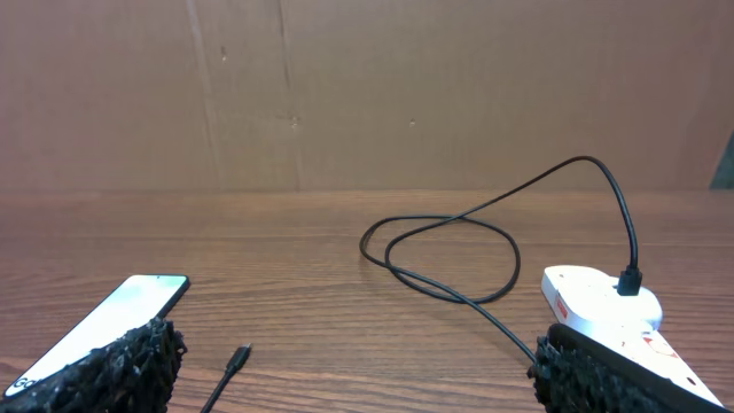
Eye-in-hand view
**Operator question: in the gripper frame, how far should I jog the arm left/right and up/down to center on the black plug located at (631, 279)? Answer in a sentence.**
The gripper should go 0.207 m to the right and 0.100 m down.

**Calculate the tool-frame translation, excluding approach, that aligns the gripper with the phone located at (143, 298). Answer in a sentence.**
To center the phone located at (143, 298) on the tool axis, the gripper moves 0.232 m to the left and 0.179 m down.

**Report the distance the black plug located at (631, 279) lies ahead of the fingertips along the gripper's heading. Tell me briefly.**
Something like 0.167 m.

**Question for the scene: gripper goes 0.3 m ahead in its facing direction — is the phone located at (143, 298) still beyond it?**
No.

